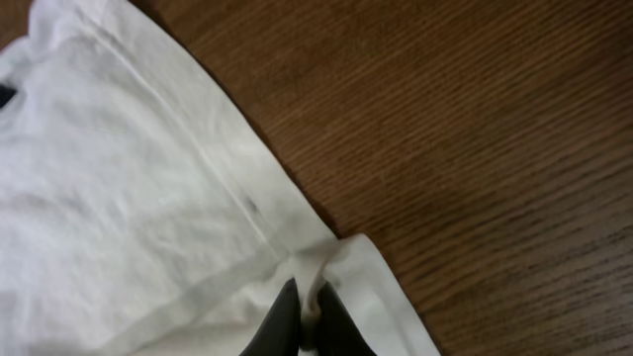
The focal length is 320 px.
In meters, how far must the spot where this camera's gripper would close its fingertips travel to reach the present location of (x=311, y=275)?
0.030

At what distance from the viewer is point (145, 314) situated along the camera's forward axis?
145 millimetres

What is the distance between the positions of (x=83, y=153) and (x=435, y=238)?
0.530 ft

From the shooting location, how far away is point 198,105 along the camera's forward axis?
0.455ft

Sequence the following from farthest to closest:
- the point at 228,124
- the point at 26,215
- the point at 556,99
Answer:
the point at 26,215 → the point at 228,124 → the point at 556,99

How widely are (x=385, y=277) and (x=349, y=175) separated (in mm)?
40

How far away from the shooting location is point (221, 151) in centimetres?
13.6

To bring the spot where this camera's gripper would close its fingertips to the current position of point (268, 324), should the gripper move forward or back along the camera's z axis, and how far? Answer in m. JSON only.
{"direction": "back", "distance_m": 0.029}

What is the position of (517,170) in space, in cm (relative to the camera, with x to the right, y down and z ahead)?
(7.1, -0.2, 11.0)

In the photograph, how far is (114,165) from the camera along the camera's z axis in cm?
14.8

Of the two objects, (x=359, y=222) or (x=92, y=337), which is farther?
(x=92, y=337)

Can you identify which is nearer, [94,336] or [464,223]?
[464,223]

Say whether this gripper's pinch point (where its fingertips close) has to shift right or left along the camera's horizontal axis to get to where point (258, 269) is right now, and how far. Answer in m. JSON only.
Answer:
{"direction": "left", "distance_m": 0.022}

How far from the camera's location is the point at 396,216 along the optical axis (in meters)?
0.120

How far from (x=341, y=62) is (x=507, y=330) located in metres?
0.114

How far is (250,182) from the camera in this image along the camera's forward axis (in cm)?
13.3

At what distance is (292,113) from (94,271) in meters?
0.121

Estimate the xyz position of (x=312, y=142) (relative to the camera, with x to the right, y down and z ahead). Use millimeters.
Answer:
(-1, -14, 129)

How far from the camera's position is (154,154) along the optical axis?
0.471ft

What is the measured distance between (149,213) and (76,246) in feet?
0.149

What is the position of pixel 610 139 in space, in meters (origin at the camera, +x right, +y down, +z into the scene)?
(0.097, -0.012, 0.104)

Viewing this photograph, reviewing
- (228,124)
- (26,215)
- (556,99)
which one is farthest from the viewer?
(26,215)

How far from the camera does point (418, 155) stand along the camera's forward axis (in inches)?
4.68

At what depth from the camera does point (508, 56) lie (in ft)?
0.367

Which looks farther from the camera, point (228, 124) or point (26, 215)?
point (26, 215)

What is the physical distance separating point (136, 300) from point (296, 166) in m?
0.097

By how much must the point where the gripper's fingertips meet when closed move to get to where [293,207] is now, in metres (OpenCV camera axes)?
(-0.008, -0.023, 0.034)
